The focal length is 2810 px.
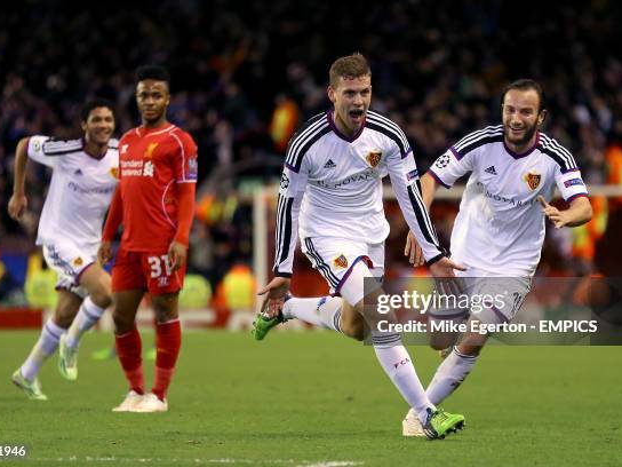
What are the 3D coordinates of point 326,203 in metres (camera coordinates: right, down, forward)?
(0.09, -0.18, 17.08)

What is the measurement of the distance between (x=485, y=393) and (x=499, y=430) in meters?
5.66

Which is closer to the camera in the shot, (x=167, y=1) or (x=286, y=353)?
(x=286, y=353)

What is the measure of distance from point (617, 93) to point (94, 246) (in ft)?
86.3

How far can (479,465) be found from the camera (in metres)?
13.8

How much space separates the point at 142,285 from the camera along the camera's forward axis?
19449 mm

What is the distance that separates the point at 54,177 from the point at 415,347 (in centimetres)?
1278

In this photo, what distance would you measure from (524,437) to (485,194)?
72.5 inches

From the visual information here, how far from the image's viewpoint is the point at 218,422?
1823 cm

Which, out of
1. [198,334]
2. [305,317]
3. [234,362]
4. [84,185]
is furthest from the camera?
[198,334]

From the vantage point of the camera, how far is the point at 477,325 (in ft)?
55.9

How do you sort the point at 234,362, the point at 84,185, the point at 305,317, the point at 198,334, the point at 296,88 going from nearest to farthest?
the point at 305,317 → the point at 84,185 → the point at 234,362 → the point at 198,334 → the point at 296,88

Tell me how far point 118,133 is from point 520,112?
94.2 feet

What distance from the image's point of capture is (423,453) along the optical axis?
14.7 metres

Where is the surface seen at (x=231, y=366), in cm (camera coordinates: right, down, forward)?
(-80, 135, 2836)

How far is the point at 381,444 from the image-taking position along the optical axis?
1567 cm

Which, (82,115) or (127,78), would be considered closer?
(82,115)

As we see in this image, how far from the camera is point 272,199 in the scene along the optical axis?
137ft

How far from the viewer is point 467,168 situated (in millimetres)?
17535

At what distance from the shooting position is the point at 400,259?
1584 inches

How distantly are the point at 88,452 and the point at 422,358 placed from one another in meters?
16.2

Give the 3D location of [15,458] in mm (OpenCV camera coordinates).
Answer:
(-1492, 1134, 14166)

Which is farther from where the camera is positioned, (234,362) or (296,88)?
(296,88)
